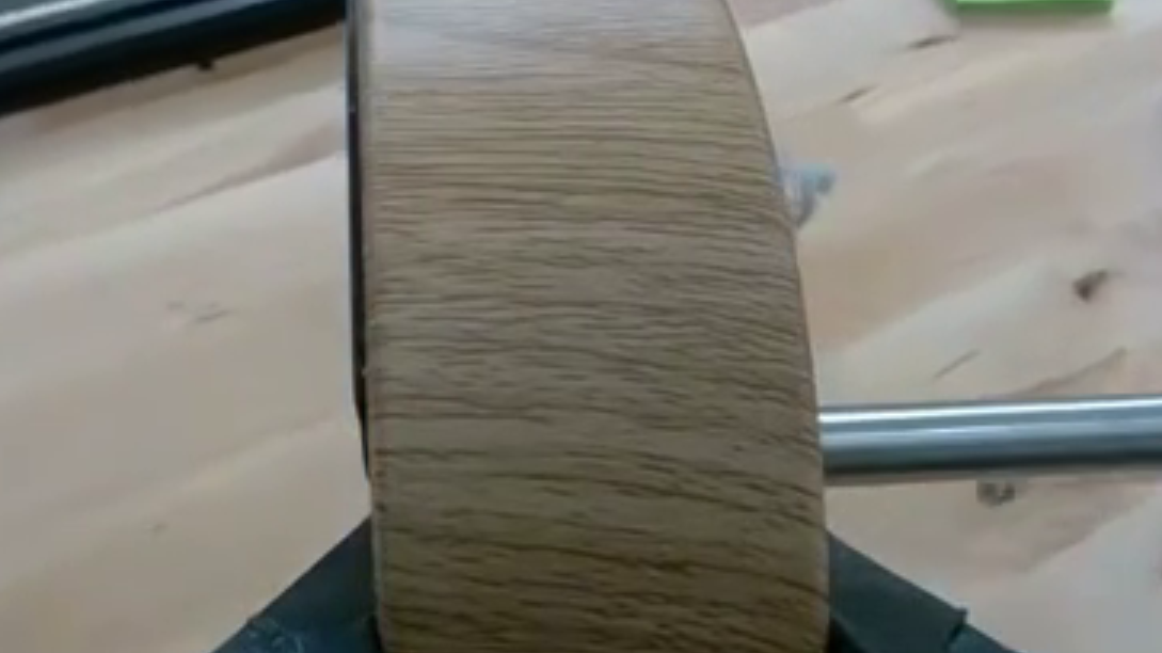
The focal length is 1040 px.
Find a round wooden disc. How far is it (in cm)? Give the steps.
Position in the image: (584, 356)
Edges: (362, 425), (812, 393)
Apparent size = sqrt((812 - 362)**2 + (425 - 393)**2) = 451 px
Actual size ~ 3.4 cm
Distance = focal length * actual size / apparent size = 1040 * 3.4 / 451 = 7.8 cm
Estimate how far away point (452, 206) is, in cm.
8.3
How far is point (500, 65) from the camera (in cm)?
9.0
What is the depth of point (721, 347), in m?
0.080
